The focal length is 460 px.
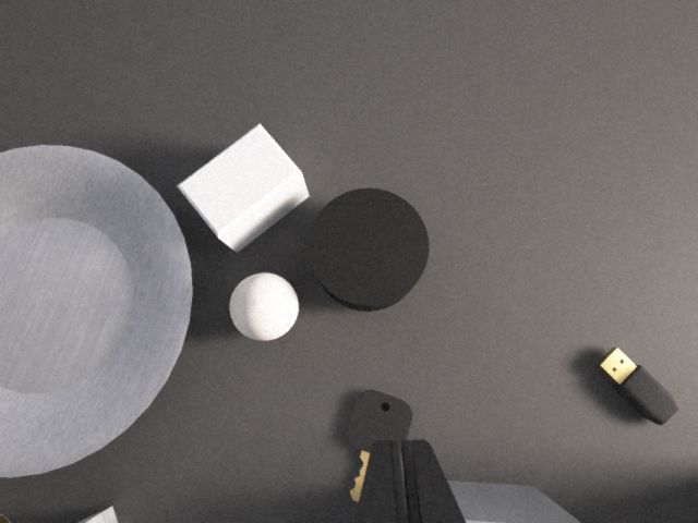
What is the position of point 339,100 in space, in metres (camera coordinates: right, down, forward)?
(-0.005, -0.087, 0.250)

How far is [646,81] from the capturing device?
24.8 centimetres

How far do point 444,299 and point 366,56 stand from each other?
0.456ft

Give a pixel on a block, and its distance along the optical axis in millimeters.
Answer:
(245, 189), 205 millimeters

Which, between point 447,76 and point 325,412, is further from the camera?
point 447,76

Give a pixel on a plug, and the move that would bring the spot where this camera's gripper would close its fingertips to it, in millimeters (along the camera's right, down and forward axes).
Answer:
[638, 387], offset (118, 12, 95)

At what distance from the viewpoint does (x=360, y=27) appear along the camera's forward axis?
25.8 cm

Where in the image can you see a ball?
(264,306)

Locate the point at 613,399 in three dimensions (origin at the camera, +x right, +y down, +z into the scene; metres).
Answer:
(0.124, 0.065, 0.217)

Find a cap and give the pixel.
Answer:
(368,248)

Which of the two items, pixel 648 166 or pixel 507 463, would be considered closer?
pixel 507 463

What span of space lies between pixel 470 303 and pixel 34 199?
0.735 ft

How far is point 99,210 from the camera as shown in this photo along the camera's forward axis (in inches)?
9.14

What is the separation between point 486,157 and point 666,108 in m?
0.10

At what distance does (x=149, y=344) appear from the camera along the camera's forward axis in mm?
215

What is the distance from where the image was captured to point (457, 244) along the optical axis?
0.765 feet

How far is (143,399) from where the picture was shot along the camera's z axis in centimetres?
20.6

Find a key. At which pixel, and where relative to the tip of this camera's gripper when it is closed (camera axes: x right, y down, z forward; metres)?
(376, 426), offset (0.000, 0.031, 0.100)

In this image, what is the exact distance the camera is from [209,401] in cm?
22.1

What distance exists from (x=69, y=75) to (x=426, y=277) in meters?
0.22

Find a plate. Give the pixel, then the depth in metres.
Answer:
[82, 303], 0.228 metres

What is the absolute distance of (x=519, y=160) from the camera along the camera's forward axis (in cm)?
24.1
